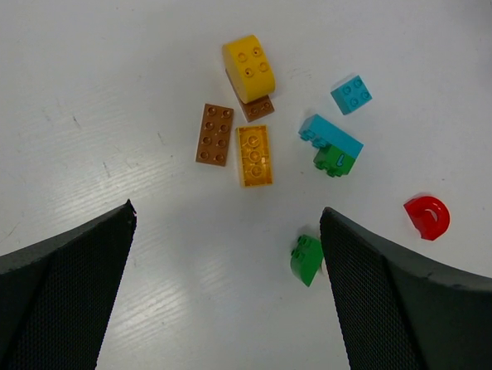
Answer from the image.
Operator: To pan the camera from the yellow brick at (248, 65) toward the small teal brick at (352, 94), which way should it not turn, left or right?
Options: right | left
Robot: left
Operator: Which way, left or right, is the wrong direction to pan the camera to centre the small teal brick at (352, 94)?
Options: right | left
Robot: left
